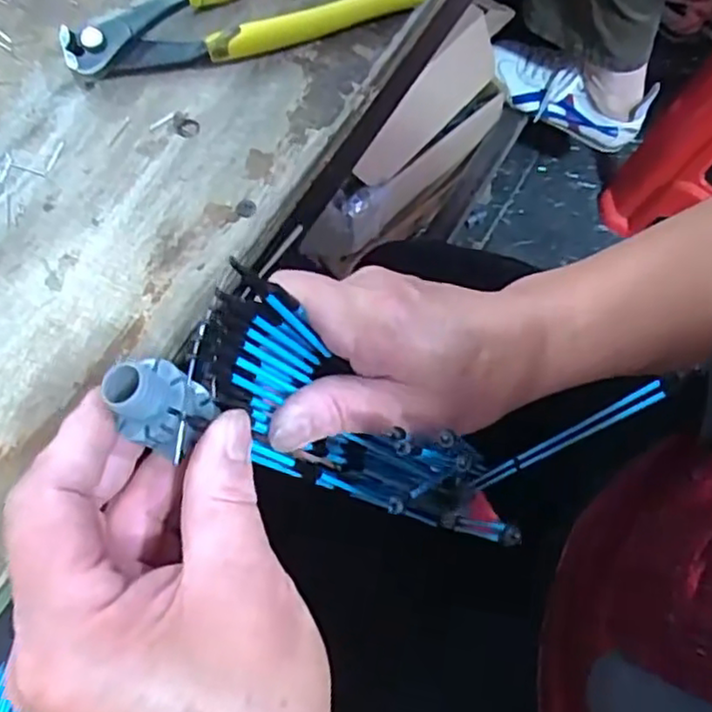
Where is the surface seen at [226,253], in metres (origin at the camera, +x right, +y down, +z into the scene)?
(-0.054, -0.043, 0.283)

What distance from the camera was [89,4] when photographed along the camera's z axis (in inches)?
12.89

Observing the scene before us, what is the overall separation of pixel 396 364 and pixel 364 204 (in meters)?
0.704

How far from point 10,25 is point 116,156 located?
0.094m

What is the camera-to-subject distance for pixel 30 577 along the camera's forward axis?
15.9 cm

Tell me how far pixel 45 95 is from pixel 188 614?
0.252 metres

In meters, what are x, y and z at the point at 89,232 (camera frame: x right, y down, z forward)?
(-0.113, -0.052, 0.289)

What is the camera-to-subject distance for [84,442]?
0.179m

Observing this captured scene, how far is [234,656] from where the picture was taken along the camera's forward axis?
6.55 inches

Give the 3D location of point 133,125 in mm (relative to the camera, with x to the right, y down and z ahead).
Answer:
(-100, -104, 306)

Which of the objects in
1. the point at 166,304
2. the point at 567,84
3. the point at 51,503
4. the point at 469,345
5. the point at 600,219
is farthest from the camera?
the point at 600,219

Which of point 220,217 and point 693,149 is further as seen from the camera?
point 693,149

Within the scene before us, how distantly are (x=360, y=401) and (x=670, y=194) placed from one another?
3.092ft

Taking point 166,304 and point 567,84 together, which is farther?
point 567,84

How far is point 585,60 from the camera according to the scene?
34.01 inches

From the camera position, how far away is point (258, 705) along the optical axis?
0.165m

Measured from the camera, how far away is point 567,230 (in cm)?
116.4

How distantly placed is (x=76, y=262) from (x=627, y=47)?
2.550 ft

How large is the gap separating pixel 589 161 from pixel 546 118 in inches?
9.11

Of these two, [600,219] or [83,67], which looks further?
[600,219]

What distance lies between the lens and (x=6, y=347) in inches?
10.72

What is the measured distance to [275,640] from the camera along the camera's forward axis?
17.2 centimetres

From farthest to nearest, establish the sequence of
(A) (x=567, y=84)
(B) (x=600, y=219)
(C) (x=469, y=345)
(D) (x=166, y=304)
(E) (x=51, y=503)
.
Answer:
1. (B) (x=600, y=219)
2. (A) (x=567, y=84)
3. (D) (x=166, y=304)
4. (C) (x=469, y=345)
5. (E) (x=51, y=503)
